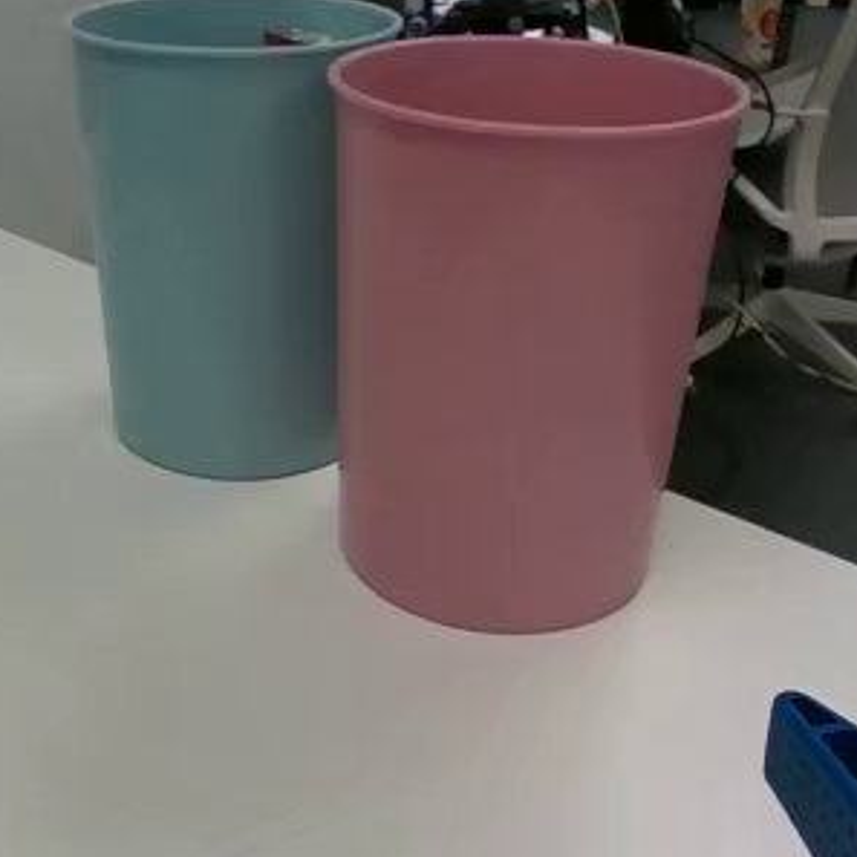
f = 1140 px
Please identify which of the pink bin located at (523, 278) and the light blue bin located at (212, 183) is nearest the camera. The pink bin
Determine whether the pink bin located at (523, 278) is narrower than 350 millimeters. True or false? True
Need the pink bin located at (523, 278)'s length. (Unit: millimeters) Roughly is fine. 263 millimeters
